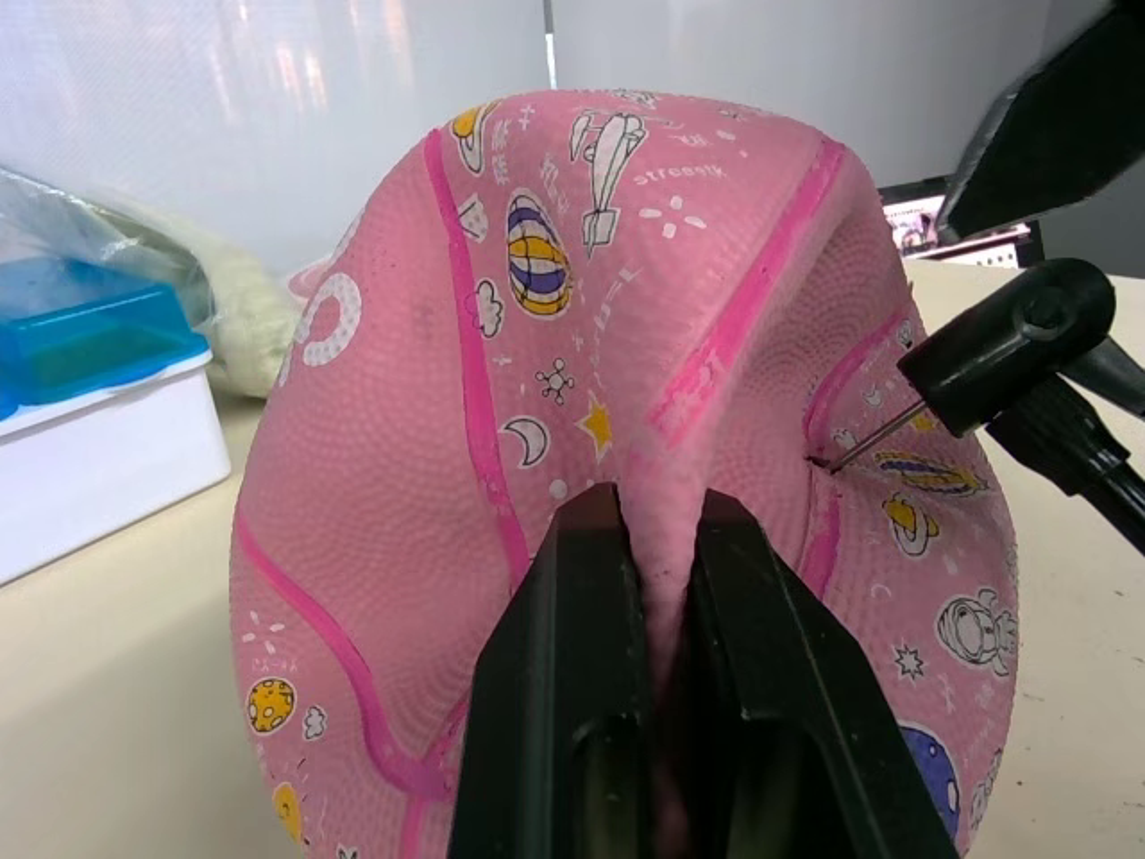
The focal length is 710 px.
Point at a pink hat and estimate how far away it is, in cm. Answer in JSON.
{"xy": [637, 290], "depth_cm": 8.3}
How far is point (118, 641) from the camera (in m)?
0.25
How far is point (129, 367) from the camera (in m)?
0.30
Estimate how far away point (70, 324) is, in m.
0.29
